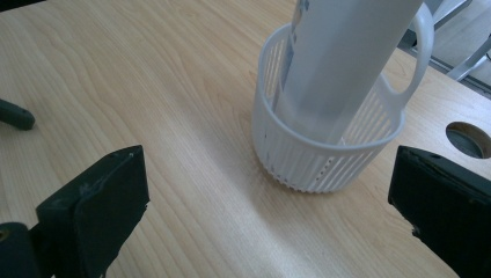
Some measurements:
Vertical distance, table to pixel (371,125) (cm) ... 6.3
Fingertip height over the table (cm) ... 12.0
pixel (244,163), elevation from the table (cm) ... 0.0
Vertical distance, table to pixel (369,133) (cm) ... 5.7
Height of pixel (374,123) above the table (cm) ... 6.7
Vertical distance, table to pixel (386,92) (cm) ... 9.2
